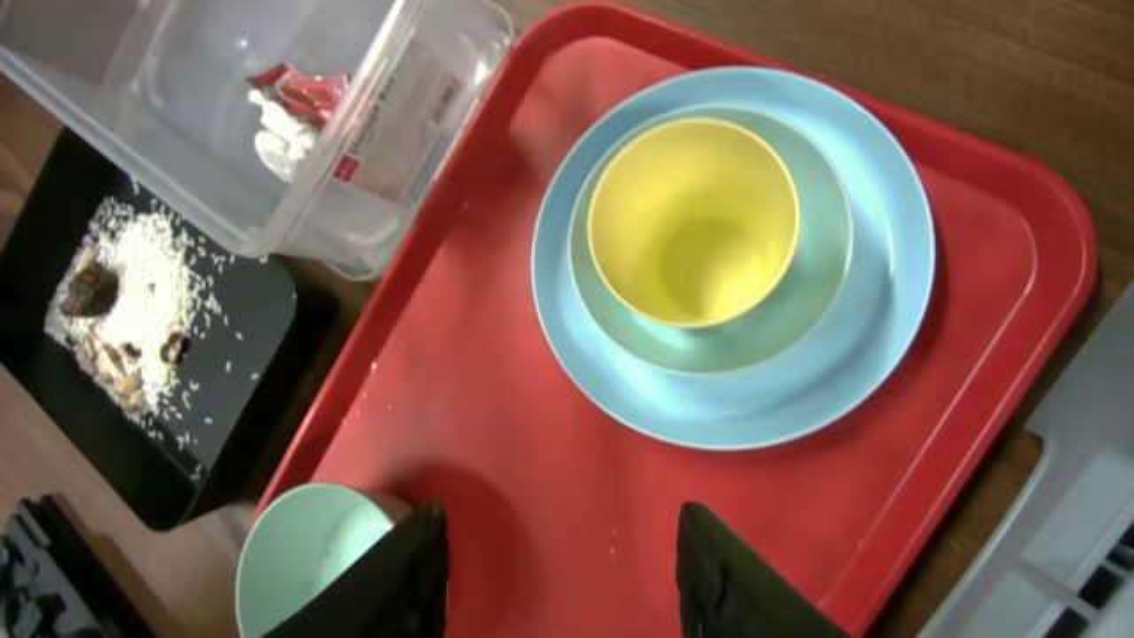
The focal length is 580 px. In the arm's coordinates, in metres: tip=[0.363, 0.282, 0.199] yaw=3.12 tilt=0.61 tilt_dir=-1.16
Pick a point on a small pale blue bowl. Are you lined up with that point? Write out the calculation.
Small pale blue bowl: pixel (819, 264)
Where the gripper would land, going straight down: (675, 437)
Gap right in the picture ≈ 0.061 m
Gap up in the picture ≈ 0.072 m
Picture right, in the arm's axes = (cos(yaw), sin(yaw)) = (cos(3.12), sin(3.12)) = (-1.000, 0.022)
Picture up, in the arm's axes = (-sin(yaw), cos(yaw)) = (-0.022, -1.000)
Move = gap right × picture right + gap up × picture up = 0.061 × (-1.000, 0.022) + 0.072 × (-0.022, -1.000) = (-0.063, -0.071) m
Target = tip + move = (0.363, 0.282) + (-0.063, -0.071) = (0.300, 0.211) m
Distance to move = √((-0.063)² + (-0.071)²) = 0.095 m
Lined up (within 0.02 m)? 0.095 ≥ 0.02, so no
